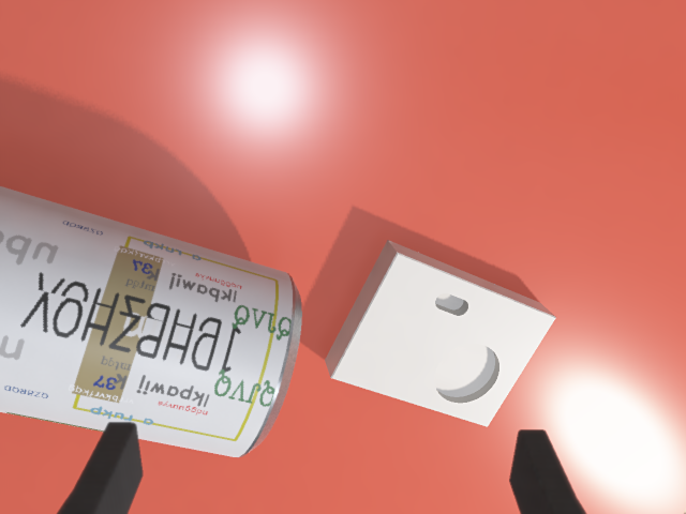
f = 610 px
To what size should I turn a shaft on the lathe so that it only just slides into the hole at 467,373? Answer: 3.0 cm
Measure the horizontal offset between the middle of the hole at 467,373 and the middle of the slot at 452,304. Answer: 3.5 cm
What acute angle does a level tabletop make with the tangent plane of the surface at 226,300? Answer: 57 degrees
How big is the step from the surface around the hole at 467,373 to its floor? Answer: 0.4 cm
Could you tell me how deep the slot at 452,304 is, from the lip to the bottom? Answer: 0.5 cm
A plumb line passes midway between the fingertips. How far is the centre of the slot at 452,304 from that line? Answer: 7.7 cm
